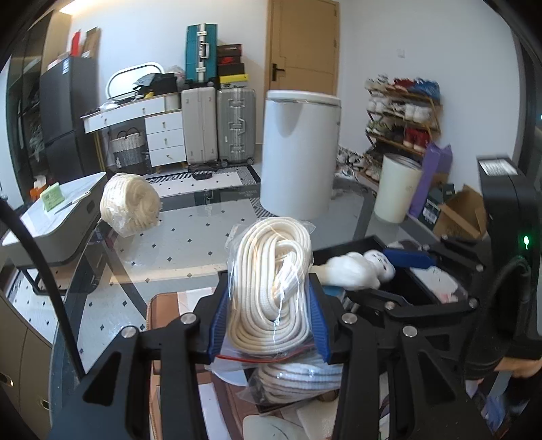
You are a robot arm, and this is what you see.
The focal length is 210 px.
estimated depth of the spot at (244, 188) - 491 mm.
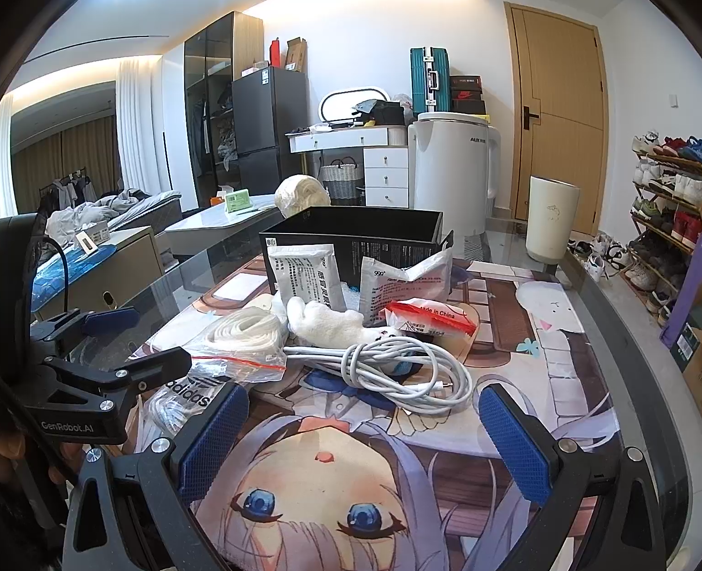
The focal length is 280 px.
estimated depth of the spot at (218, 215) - 1235 mm.
